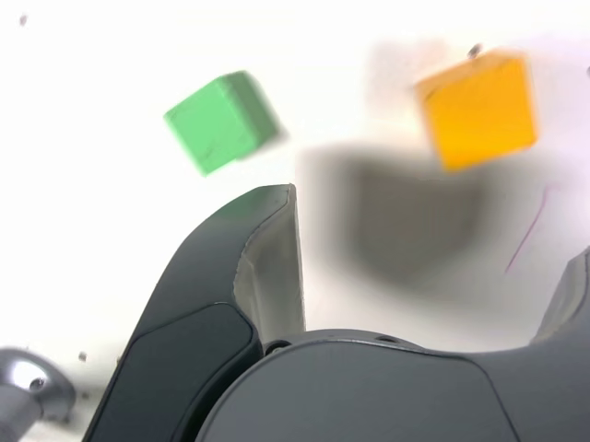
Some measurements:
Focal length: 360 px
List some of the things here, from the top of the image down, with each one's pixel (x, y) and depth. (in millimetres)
1. orange cube: [477, 110]; 158 mm
2. green cube: [228, 119]; 183 mm

